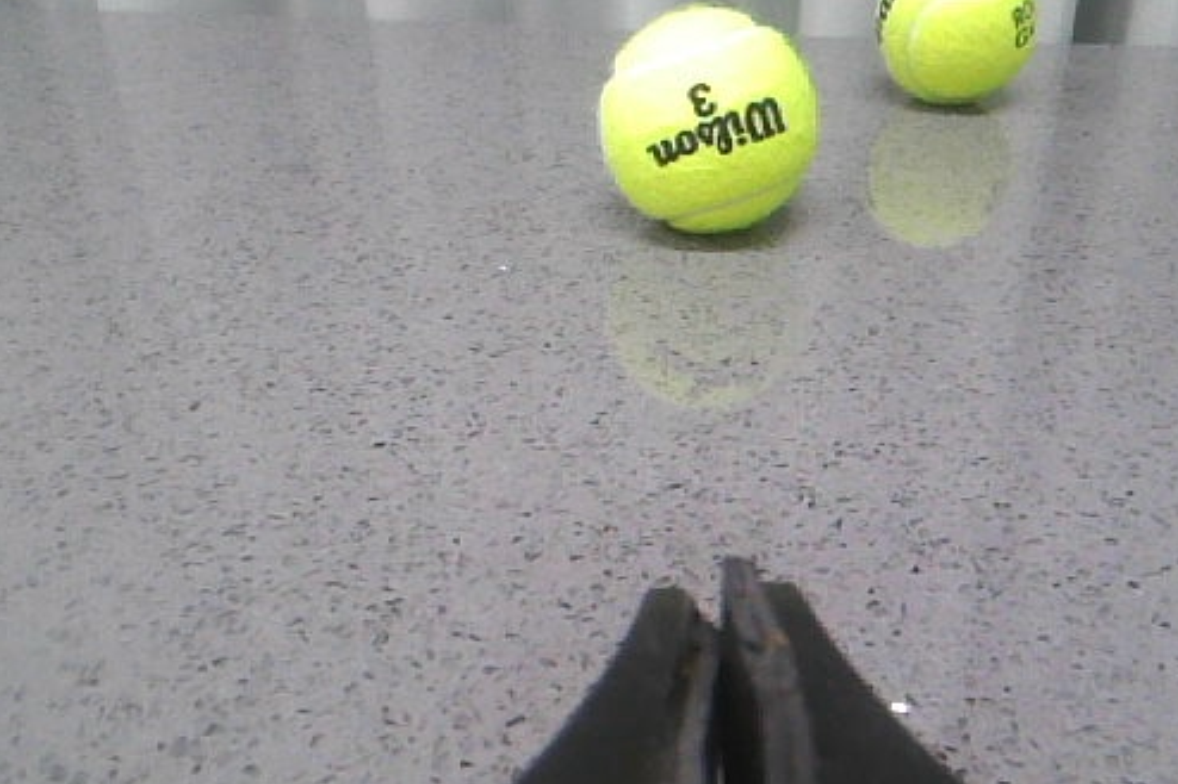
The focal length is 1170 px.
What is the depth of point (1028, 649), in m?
0.21
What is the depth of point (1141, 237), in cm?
38.2
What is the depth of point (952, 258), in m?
0.36
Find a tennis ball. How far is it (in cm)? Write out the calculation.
Location: (709, 103)
Opposite edges: (708, 5), (708, 232)
Span in the image = 232 - 5 = 227 px
Actual span ~ 6.8 cm
Depth = focal length * actual span / span in the image = 1170 * 6.8 / 227 = 35.0 cm
